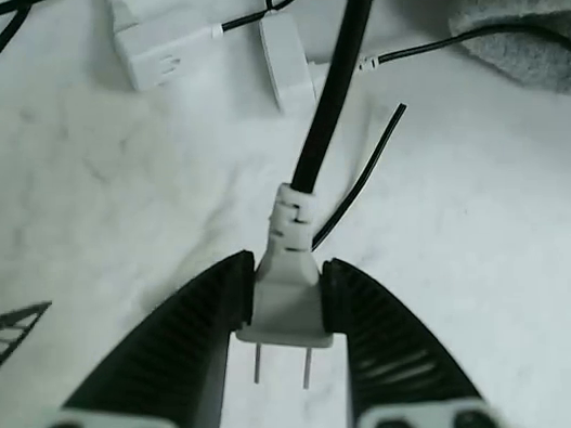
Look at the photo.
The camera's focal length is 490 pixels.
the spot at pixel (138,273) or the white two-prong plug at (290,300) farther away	The spot at pixel (138,273)
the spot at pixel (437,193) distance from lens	28.7 centimetres
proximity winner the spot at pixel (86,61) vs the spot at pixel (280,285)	The spot at pixel (280,285)
